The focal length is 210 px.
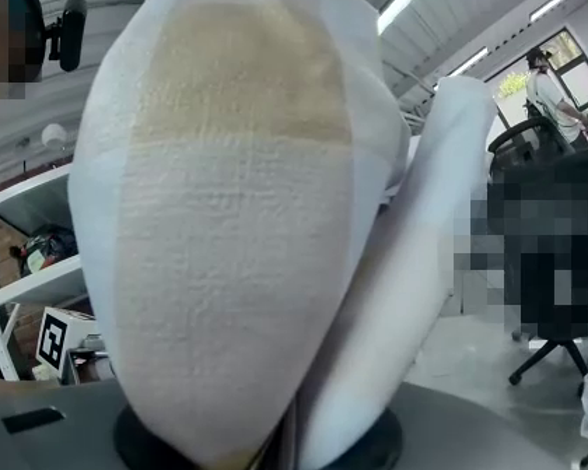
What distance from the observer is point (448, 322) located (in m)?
1.543

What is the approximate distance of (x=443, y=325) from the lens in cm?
154.7

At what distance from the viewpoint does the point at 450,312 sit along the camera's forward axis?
165.8 centimetres

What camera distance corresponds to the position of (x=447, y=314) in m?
1.662

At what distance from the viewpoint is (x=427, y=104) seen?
166.17 inches
